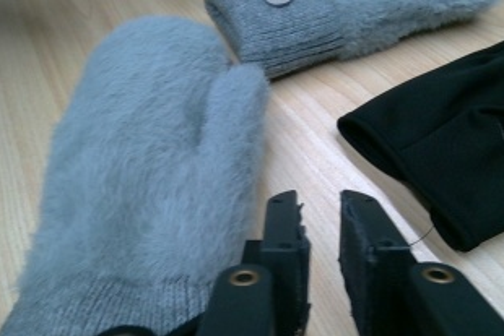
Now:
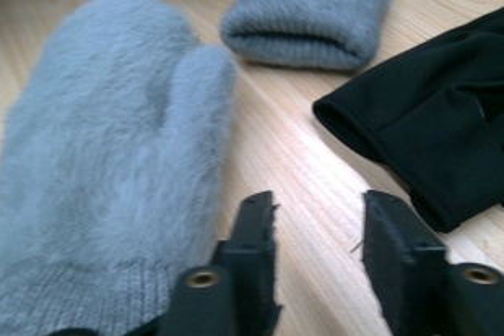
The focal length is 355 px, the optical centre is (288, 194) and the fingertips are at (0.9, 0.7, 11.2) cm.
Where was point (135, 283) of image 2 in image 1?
[179, 300]
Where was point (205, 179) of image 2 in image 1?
[242, 197]
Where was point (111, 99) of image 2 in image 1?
[152, 118]
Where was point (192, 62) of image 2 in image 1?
[228, 82]
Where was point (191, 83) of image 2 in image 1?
[227, 103]
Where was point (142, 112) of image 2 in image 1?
[180, 130]
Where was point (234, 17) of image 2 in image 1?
[261, 37]
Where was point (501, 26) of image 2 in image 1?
out of view
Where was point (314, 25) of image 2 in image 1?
[340, 46]
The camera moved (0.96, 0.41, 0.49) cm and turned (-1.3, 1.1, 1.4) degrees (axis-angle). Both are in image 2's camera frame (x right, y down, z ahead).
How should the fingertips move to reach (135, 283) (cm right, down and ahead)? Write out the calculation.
Match in image 1: (179, 300)
Lens distortion: small
With the camera's turn undone = (179, 300) rotated by (1.3, -1.1, -1.4) degrees = (175, 295)
Parallax in x = 175 - 135 = 40 px
Pixels from centre = 175 - 288 = -113 px
Depth = (focal length × move right - pixels from centre × move ahead) / parallax = (355 × 0.96 - (-113) × 0.49) / 40 = (340.8 - (-55.37)) / 40 = 396.17 / 40 = 9.9 cm
Right of the camera = (x - centre x) × depth / focal length = (135 - 288) × 9.9 / 355 = -4.3 cm
Down from the camera = (y - centre y) × depth / focal length = (283 - 194) × 9.9 / 355 = 2.5 cm
Offset = (right, down, depth) - fingertips = (-4.3, 2.5, 9.9) - (0.9, 0.7, 11.2) = (-5.2, 1.8, -1.3) cm
If I closed now, would that point be between the fingertips? no
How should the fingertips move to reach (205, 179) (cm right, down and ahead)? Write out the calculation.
Match in image 1: (242, 197)
Lens distortion: small
With the camera's turn undone = (242, 197) rotated by (1.3, -1.1, -1.4) degrees = (235, 190)
Parallax in x = 235 - 205 = 30 px
Pixels from centre = 235 - 288 = -53 px
Depth = (focal length × move right - pixels from centre × move ahead) / parallax = (355 × 0.96 - (-53) × 0.49) / 30 = (340.8 - (-25.97)) / 30 = 366.77 / 30 = 12.2 cm
Right of the camera = (x - centre x) × depth / focal length = (205 - 288) × 12.2 / 355 = -2.9 cm
Down from the camera = (y - centre y) × depth / focal length = (179 - 194) × 12.2 / 355 = -0.5 cm
Offset = (right, down, depth) - fingertips = (-2.9, -0.5, 12.2) - (0.9, 0.7, 11.2) = (-3.8, -1.2, 1.0) cm
If I closed now, would that point be between the fingertips? maybe
